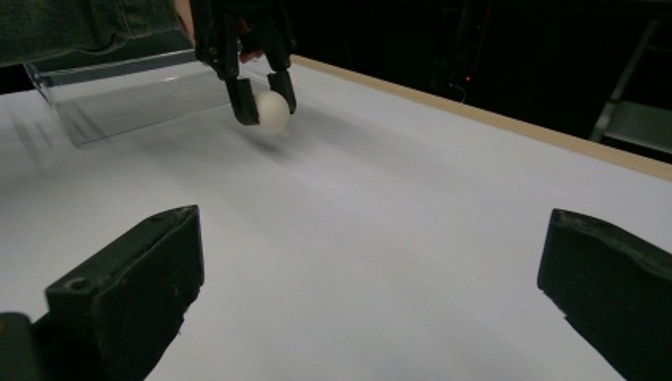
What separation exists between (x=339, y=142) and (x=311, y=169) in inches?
2.47

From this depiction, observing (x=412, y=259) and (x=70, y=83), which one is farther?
(x=70, y=83)

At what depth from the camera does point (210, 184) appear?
30.9 centimetres

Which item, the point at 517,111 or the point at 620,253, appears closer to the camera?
the point at 620,253

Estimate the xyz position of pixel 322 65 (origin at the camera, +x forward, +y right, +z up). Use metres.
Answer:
(0.623, -0.023, 0.225)

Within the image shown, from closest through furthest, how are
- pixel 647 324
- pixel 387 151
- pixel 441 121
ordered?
pixel 647 324 → pixel 387 151 → pixel 441 121

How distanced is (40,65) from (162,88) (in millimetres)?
153

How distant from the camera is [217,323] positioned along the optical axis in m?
0.195

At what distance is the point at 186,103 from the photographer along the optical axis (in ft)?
1.399

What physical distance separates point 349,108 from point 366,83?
109mm

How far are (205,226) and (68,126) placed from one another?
0.702 feet

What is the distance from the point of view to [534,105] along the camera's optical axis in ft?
4.399

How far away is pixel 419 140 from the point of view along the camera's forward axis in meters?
0.385

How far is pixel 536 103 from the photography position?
1.338 meters

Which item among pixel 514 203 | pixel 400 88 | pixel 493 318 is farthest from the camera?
pixel 400 88

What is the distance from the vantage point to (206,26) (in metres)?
0.269

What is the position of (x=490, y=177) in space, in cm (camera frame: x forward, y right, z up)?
(32.5, 14.6, 1.3)

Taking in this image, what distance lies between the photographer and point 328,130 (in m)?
0.403

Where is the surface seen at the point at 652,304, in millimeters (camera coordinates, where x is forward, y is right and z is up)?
(63, 58, -21)

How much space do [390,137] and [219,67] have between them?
195mm

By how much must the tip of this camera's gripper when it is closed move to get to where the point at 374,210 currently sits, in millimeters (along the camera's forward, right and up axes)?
(169, 23, -10)

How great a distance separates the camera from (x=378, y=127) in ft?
1.343

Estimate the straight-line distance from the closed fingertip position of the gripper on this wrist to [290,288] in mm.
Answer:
123

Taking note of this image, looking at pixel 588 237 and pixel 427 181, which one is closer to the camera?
pixel 588 237

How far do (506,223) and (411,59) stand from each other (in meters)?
1.163

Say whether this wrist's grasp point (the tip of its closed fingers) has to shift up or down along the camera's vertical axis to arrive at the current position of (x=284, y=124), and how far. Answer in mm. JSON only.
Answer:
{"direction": "up", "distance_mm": 68}

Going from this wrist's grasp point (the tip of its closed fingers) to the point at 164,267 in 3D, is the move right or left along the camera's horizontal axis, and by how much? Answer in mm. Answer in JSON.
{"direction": "left", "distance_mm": 43}
